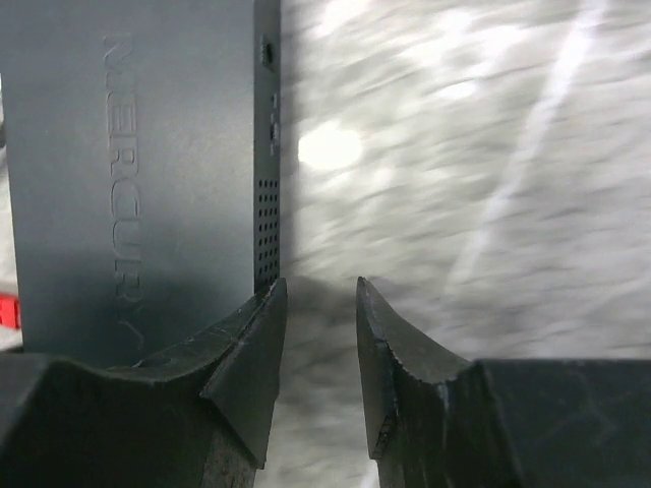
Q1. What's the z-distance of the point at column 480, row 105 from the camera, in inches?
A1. 5.3 inches

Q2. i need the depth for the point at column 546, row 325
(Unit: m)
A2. 0.139 meters

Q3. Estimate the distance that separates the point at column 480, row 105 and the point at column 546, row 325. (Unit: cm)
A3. 8.0 centimeters

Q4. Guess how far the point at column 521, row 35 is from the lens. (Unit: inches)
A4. 5.1 inches

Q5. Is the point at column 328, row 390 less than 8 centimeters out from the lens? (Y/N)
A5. N

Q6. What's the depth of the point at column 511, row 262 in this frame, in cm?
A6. 13.9 centimeters

